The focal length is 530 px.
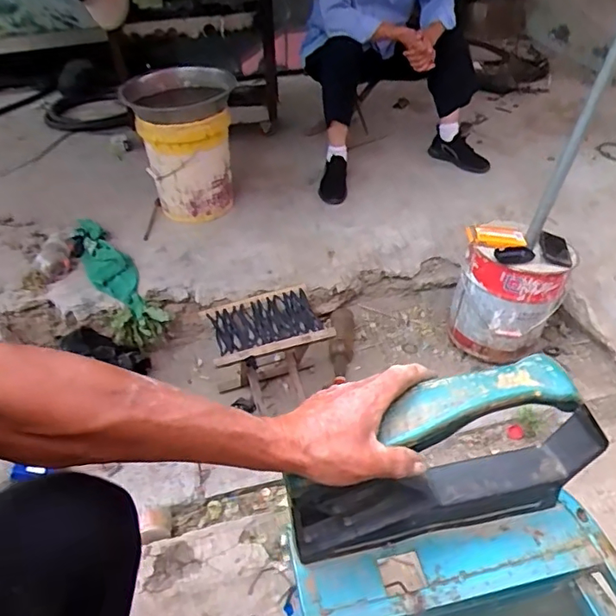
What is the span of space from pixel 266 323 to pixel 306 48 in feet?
4.099

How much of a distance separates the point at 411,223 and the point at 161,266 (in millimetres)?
883

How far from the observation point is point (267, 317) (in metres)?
1.443

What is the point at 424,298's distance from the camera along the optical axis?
74.69 inches

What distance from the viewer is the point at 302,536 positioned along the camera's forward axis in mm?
541

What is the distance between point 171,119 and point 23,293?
717mm

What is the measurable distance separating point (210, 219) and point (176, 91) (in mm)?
452

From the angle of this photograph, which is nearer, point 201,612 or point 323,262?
point 201,612

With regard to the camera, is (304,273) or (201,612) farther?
(304,273)

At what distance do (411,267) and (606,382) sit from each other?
695 mm

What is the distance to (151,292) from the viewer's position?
5.508ft

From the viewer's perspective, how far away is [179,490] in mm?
1322

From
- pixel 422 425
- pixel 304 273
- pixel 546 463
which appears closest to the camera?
pixel 422 425

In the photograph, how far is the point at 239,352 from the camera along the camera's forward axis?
125.5cm

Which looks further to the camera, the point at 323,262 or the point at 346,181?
the point at 346,181

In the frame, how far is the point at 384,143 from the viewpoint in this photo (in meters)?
2.387

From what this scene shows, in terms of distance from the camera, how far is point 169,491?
52.01 inches

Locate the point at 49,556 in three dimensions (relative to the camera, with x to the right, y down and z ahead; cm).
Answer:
(-19.0, 18.2, 38.7)

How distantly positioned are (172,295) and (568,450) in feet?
4.437

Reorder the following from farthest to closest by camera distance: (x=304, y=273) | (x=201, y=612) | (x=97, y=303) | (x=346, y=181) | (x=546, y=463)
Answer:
(x=346, y=181)
(x=304, y=273)
(x=97, y=303)
(x=201, y=612)
(x=546, y=463)

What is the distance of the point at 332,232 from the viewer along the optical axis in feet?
5.984

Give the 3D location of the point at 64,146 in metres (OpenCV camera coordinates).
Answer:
(-1.103, -0.732, 2.383)

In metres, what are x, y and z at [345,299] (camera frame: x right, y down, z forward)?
(0.128, -0.028, 1.794)
